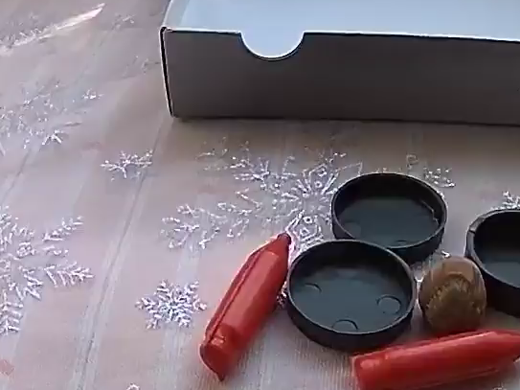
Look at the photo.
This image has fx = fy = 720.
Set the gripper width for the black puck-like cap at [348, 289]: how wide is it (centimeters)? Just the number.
3.4
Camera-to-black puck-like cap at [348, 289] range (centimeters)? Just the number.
18.9
